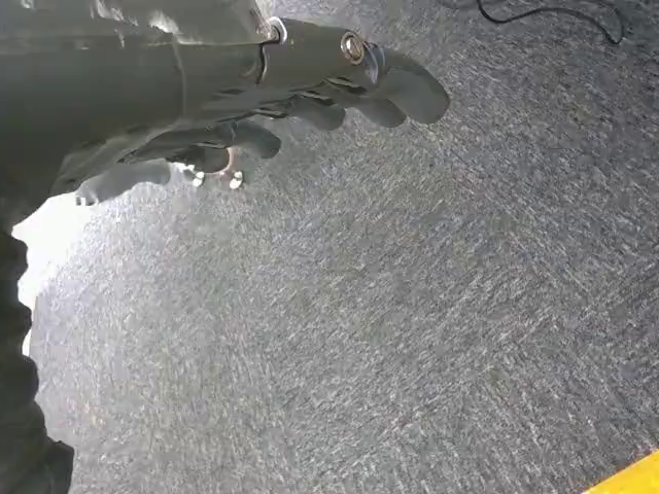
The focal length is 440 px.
point (238, 456) distance from viewpoint ... 0.827 meters.
point (245, 350) distance from viewpoint ... 0.905 meters.
point (427, 383) distance from viewpoint ... 0.625 meters.
point (626, 155) distance from viewpoint ... 0.547 meters.
point (600, 33) distance from viewpoint ... 0.630 meters.
